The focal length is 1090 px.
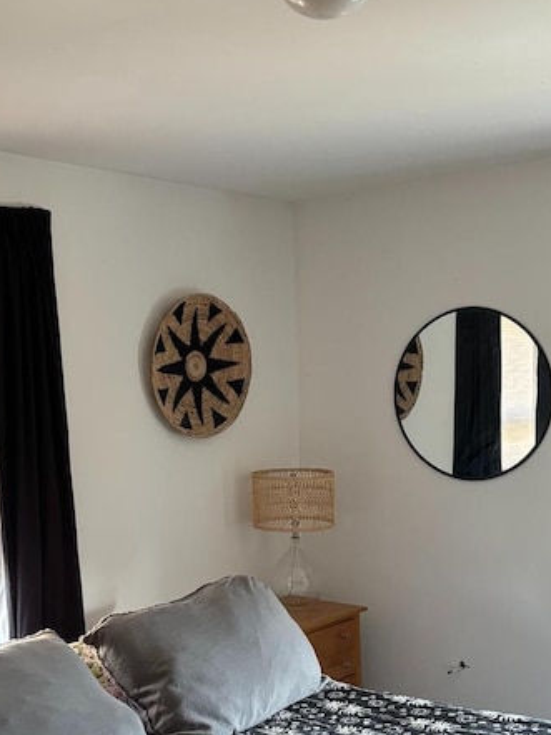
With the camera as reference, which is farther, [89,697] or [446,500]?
[446,500]

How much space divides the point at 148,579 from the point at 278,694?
1023 mm

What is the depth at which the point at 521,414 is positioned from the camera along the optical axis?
14.5ft

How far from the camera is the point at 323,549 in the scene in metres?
5.03

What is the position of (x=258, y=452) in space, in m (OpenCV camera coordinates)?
(-0.08, 0.38, 4.89)

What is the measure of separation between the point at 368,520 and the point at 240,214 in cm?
148

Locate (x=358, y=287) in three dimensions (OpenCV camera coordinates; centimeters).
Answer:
(37, -35, 492)

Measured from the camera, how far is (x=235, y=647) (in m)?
3.38

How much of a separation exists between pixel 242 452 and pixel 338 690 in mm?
1399

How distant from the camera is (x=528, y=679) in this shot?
439 centimetres

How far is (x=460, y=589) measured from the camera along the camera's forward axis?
4.58 m

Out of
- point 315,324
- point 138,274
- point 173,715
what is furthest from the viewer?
point 315,324

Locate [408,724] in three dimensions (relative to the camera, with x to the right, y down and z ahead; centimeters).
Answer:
(40, 108, 328)

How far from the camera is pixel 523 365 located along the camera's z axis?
4415mm

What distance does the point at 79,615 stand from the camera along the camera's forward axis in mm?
3781

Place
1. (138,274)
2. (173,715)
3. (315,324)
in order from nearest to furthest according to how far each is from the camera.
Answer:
(173,715)
(138,274)
(315,324)

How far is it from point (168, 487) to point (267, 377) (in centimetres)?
82

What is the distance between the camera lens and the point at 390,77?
3095 mm

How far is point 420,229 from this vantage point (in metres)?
4.72

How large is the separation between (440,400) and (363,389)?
40 centimetres

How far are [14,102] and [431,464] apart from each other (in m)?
2.39

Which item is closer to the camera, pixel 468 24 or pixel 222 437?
pixel 468 24

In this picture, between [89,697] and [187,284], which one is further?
[187,284]
